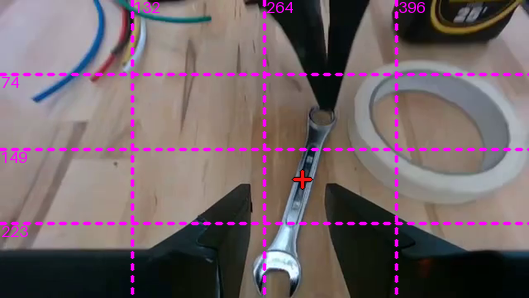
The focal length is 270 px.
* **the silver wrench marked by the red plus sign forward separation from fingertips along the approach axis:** 0.049 meters
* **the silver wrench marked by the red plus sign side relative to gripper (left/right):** Right
